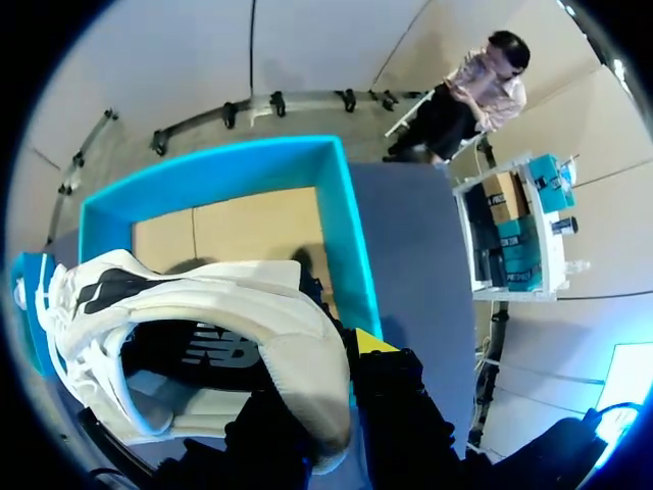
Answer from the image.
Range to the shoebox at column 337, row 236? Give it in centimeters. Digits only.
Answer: 27.3
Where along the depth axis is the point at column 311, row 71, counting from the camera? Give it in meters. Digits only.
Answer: 0.953
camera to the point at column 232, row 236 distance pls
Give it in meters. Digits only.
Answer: 0.303
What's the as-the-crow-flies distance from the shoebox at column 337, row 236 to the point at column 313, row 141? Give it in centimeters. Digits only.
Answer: 12.1
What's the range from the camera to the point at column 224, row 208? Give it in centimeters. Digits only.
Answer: 30.3
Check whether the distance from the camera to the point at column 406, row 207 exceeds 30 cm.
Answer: yes
